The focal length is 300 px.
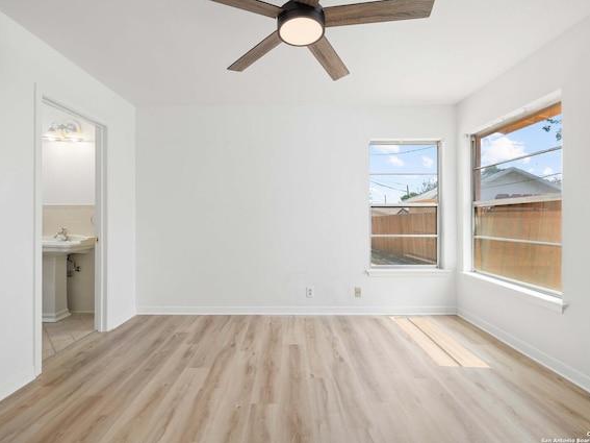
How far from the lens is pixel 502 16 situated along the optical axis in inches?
80.8

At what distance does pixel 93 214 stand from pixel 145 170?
0.94 m

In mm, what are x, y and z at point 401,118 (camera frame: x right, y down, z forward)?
(1306, -1267, 3742)

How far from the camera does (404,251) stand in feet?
12.6

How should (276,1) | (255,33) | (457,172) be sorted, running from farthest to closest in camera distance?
(457,172), (255,33), (276,1)

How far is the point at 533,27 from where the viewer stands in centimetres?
218

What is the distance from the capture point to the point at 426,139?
3747 millimetres

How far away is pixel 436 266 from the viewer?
3825mm

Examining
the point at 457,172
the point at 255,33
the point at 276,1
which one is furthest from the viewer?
the point at 457,172

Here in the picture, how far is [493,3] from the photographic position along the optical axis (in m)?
1.93

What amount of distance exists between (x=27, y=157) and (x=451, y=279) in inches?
170

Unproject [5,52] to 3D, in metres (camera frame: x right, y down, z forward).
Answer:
(-1.96, -1.14, 2.09)

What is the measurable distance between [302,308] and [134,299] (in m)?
2.07

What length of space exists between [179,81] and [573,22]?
3277 mm

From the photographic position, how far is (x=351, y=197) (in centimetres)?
375

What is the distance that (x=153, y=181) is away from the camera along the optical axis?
377cm

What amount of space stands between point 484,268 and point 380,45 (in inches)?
102

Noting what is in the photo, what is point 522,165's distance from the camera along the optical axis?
2.81 m

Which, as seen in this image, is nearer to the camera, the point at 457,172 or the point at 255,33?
the point at 255,33

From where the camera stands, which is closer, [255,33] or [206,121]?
[255,33]

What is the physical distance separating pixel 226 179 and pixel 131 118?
1.35 metres

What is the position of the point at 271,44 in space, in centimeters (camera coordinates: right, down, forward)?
(-15, -108, 187)
